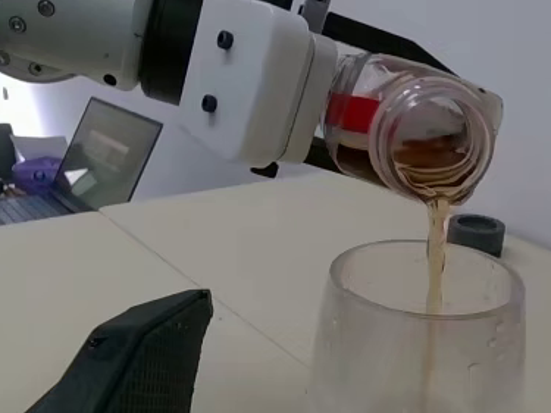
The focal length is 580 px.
If this photo were cut into a left photo and a right photo, which one, right or left, would the bottle at x=409, y=128 mostly be missing from? Answer: left
If a cord tied at the lens exactly reached the bottle at x=409, y=128, would it be too short for the black round cap at x=478, y=231? Answer: yes
Suppose you tipped the photo onto its side so its top edge faced right. Which of the bottle at x=409, y=128 or the black round cap at x=478, y=231 would sit nearer the left edge? Answer: the black round cap
